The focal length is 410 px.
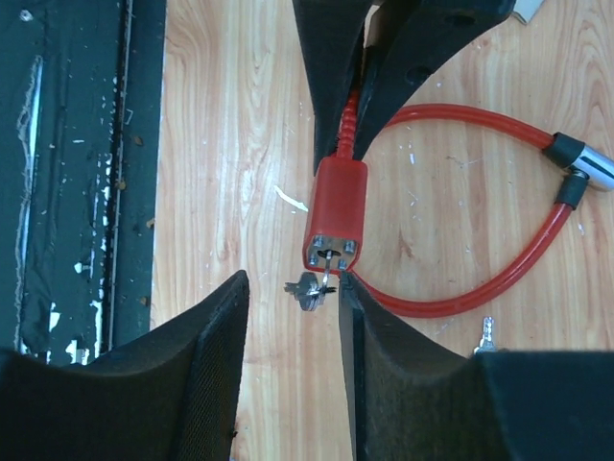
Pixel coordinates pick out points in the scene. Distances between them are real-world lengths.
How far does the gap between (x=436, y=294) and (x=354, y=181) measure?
22.2 cm

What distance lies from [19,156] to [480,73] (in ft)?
1.292

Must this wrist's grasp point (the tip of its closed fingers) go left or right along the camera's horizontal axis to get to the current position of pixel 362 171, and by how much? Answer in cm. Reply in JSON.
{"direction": "right", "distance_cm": 2.3}

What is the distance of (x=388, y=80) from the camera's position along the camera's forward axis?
0.136 metres

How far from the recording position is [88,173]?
1.122ft

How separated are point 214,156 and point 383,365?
0.299 metres

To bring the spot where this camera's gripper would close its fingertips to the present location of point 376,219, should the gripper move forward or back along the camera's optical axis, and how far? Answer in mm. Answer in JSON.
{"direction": "forward", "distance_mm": 189}

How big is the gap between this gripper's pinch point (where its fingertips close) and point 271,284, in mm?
185

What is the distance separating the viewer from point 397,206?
0.339 m

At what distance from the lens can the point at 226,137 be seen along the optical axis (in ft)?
1.133

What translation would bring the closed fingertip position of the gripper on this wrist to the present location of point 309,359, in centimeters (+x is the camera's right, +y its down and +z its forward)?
(0.6, 8.3, 17.6)

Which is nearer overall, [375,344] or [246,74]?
[375,344]

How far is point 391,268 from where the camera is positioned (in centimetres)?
33.3

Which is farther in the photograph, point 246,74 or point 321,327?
point 246,74

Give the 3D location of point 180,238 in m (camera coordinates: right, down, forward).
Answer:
(-0.102, 0.007, 0.335)

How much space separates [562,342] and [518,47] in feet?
0.830

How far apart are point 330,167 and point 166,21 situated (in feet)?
0.988

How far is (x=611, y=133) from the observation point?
348mm

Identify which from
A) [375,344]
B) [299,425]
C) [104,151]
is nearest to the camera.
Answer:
[375,344]

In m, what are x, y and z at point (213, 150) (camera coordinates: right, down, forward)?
(-0.078, -0.067, 0.344)

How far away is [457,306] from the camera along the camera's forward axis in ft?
1.057

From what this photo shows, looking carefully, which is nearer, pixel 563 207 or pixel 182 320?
pixel 182 320

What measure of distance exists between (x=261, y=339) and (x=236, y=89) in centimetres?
20.8

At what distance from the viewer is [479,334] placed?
32.8cm

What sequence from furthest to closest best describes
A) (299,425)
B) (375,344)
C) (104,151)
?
(104,151) > (299,425) > (375,344)

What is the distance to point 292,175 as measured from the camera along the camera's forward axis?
342 mm

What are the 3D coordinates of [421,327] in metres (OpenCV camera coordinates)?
(0.092, 0.078, 0.328)
